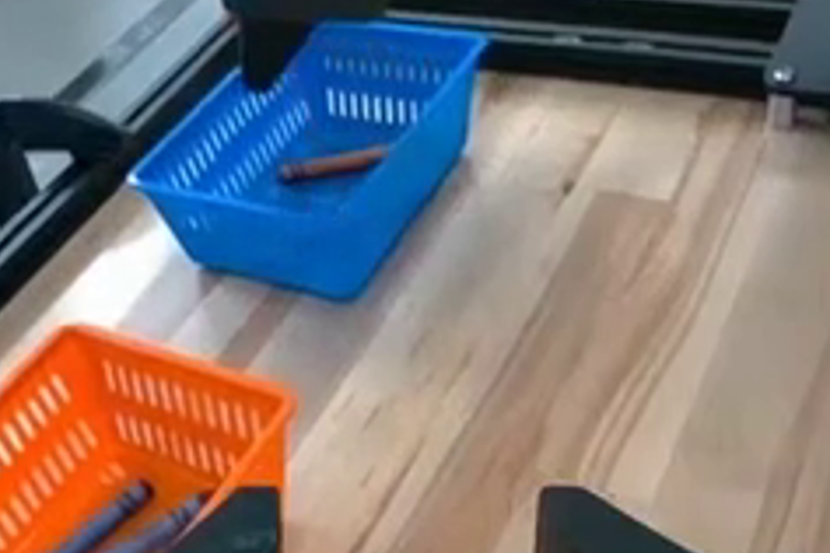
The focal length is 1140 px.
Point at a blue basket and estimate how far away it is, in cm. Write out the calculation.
Pixel: (376, 82)
Endpoints: (209, 267), (445, 32)
Span in the image = sqrt((445 - 209)**2 + (267 - 32)**2) = 333 px
Actual span ~ 16.4 cm
Distance from the camera = focal length * actual span / span in the image = 1140 * 16.4 / 333 = 56.1 cm
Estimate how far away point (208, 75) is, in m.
0.660
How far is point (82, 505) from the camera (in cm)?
44.9
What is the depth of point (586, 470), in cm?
41.7
